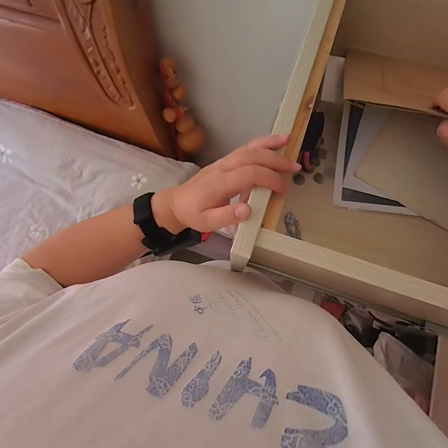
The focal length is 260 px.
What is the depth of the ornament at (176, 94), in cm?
76.4
